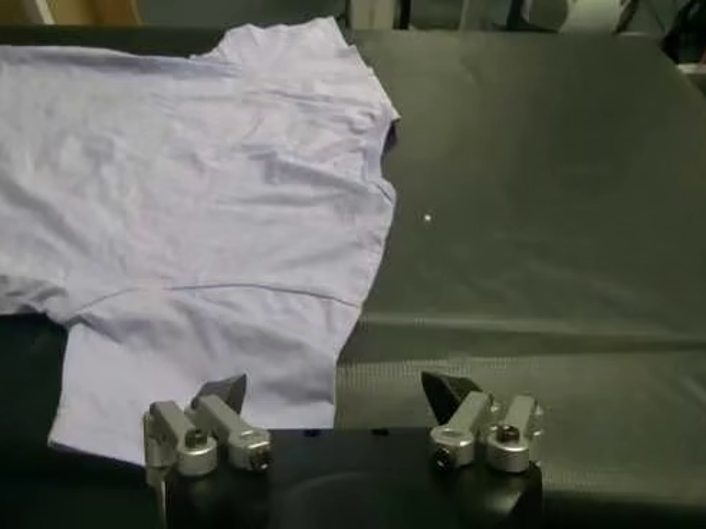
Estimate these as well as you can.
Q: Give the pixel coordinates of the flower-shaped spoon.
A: No flower-shaped spoon in view, so I can't say.
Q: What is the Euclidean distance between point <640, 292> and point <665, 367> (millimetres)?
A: 56mm
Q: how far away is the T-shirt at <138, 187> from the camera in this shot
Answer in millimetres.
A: 403mm
